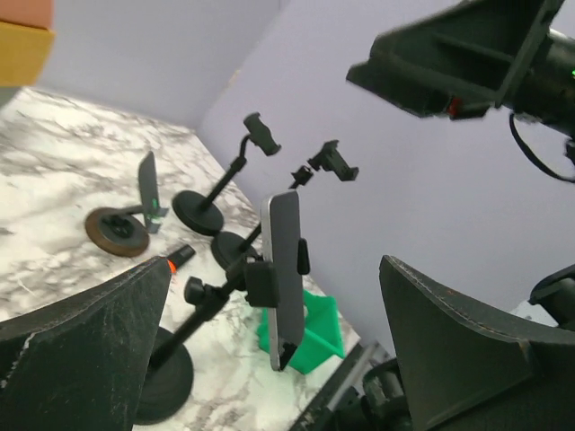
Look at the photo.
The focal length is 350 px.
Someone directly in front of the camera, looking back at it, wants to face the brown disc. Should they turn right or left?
Right
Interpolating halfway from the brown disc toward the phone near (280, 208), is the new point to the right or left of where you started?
Right
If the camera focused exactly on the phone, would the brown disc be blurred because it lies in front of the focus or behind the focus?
Behind the focus
